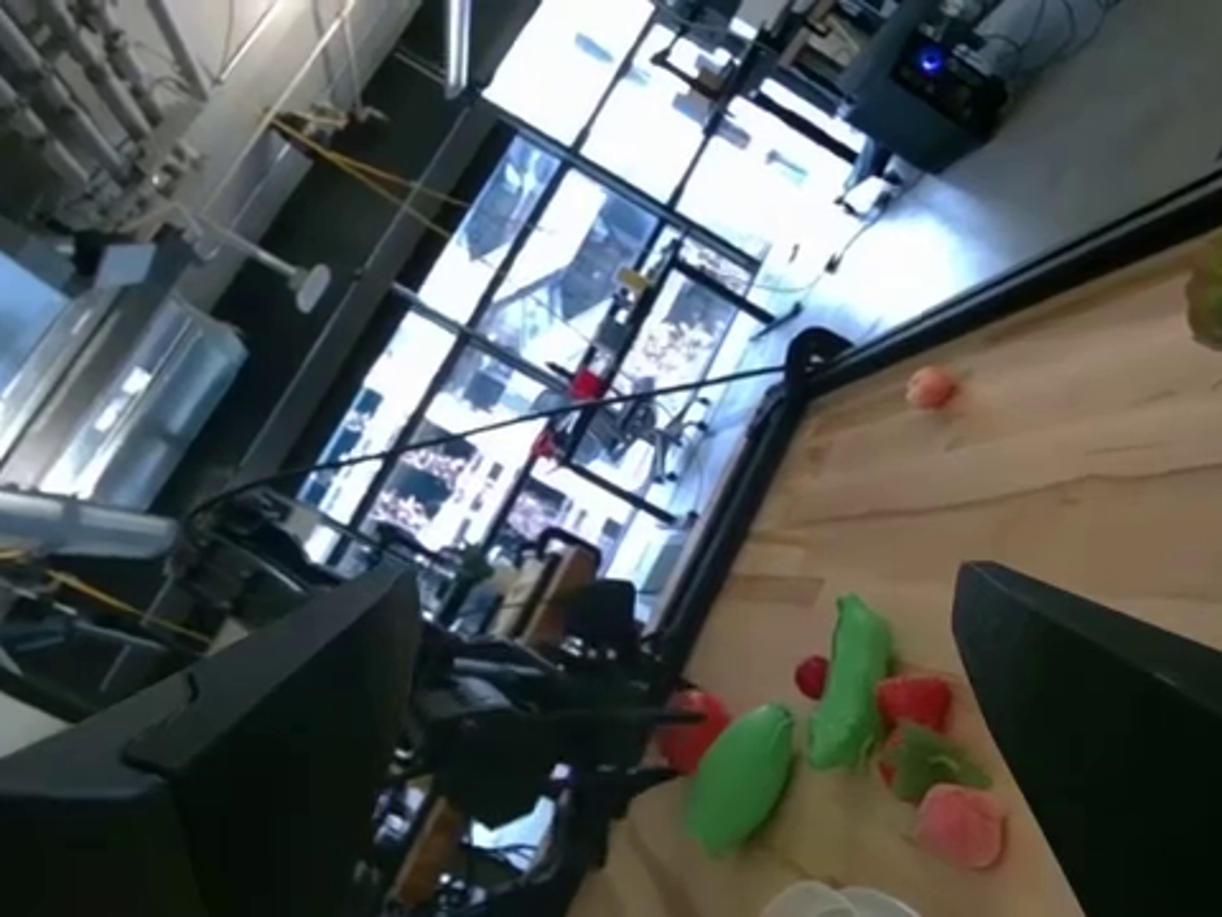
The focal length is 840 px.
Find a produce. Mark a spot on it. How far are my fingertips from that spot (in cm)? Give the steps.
Where the fingertips would meet: at (714, 594), depth ≈ 10.9 cm
Produce: at (742, 778), depth ≈ 47.3 cm
Forward = object depth − fingertip depth = 47.3 − 10.9 = 36.4 cm
Right of the fingertips ≈ 5.1 cm
Down from the fingertips ≈ 16.7 cm
Distance = √(forward² + right² + down²) = √(36.4² + 5.1² + 16.7²) = 40.4 cm
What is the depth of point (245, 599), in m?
0.543
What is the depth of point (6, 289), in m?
2.694
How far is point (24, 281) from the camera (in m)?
2.752
